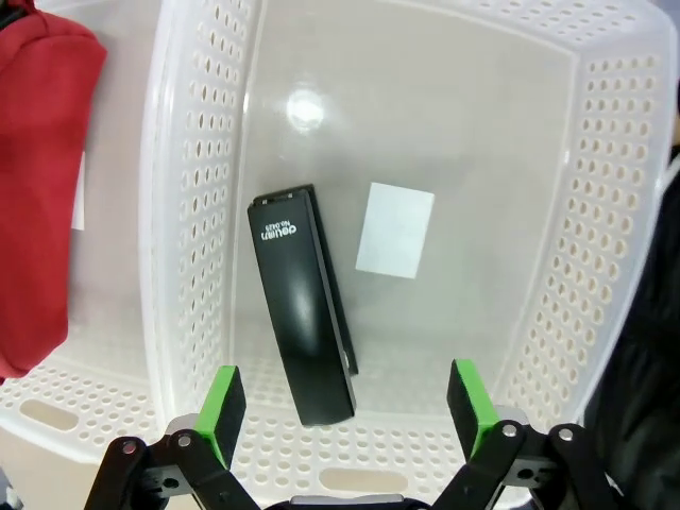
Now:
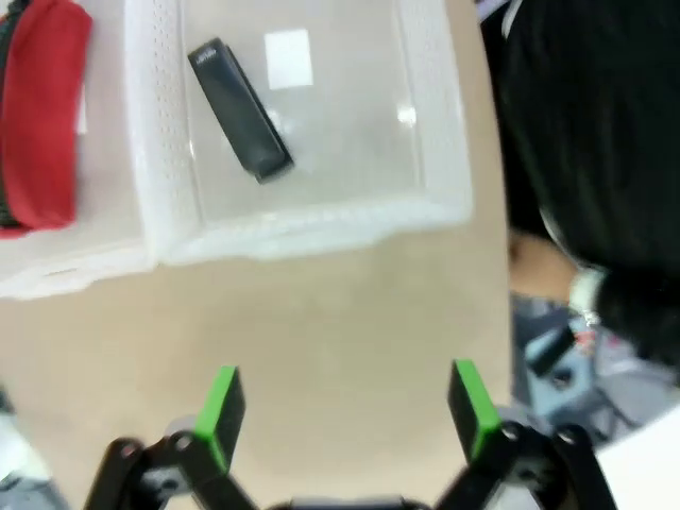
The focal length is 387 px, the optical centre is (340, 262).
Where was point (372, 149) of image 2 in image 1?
hidden
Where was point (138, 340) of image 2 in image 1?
hidden
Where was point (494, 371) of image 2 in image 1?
out of view
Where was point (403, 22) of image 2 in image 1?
[560, 235]
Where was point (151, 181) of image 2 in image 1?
[178, 412]
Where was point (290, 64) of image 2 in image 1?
[394, 240]
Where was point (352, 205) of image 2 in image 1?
[407, 415]
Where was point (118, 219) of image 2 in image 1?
[123, 350]
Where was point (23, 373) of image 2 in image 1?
out of view
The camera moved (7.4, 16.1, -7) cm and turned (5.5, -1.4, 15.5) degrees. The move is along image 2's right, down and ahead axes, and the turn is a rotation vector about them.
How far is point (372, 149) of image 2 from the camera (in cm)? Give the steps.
Same point in image 1: hidden, so can't triangulate
Depth by eye: about 30.4 cm
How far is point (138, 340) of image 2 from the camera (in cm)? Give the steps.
Same point in image 1: hidden, so can't triangulate
Depth by eye: about 33.2 cm
